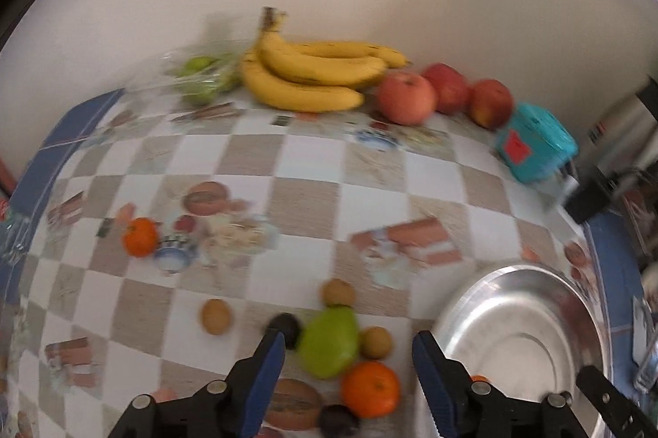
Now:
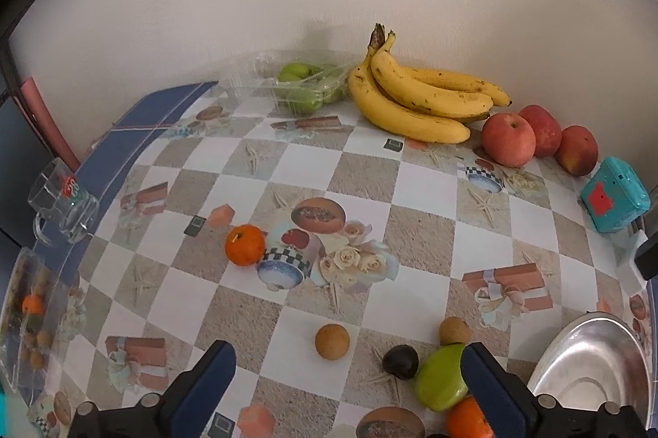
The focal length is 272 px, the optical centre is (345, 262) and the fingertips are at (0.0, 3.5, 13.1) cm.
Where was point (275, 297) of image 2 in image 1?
[169, 282]
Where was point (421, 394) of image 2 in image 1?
[303, 361]
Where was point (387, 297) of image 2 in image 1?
[270, 267]
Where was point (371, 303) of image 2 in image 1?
[254, 275]
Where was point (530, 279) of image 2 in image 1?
[430, 233]
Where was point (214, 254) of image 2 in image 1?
[120, 251]
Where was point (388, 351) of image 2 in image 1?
[270, 321]
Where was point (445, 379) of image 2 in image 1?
[326, 344]
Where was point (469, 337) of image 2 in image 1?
[354, 298]
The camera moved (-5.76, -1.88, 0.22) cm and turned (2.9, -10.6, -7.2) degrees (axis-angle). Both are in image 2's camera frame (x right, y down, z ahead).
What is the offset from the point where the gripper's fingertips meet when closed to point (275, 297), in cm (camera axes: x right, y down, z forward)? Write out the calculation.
Same point in image 1: (169, 282)
Lens distortion: too large to triangulate
Depth ~ 22.5 cm
Right of the camera ~ -6.0 cm
Down from the camera ~ 2.9 cm
From the fingertips = (right, down, depth) - fingertips = (-6.0, 2.9, 22.5) - (0.0, 3.5, 13.1) = (-6.0, -0.6, 9.4) cm
Between the fingers? no
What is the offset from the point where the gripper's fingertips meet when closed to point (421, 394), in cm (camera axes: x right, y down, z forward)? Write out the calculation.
Same point in image 1: (303, 361)
Lens distortion: too large to triangulate
Depth ~ 16.7 cm
Right of the camera ~ 5.2 cm
Down from the camera ~ 9.1 cm
From the fingertips = (right, down, depth) - fingertips = (5.2, 9.1, 16.7) - (0.0, 3.5, 13.1) = (5.2, 5.6, 3.6) cm
Between the fingers? no
